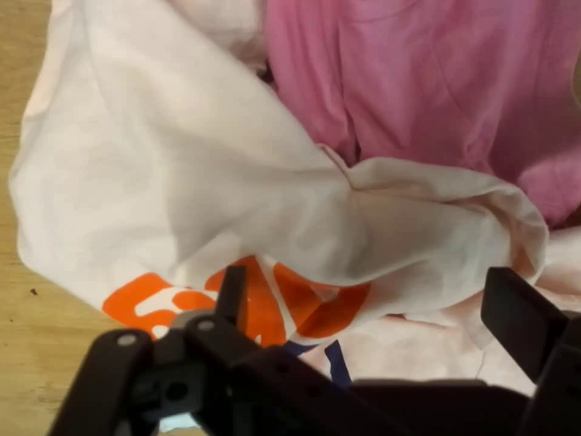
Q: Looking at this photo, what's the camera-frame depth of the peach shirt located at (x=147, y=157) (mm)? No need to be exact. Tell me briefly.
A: Maybe 155 mm.
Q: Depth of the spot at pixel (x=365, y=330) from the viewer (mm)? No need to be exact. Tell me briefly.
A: I'd say 234 mm.
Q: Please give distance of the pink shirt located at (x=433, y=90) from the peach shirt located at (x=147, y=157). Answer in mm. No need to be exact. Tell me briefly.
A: 117 mm
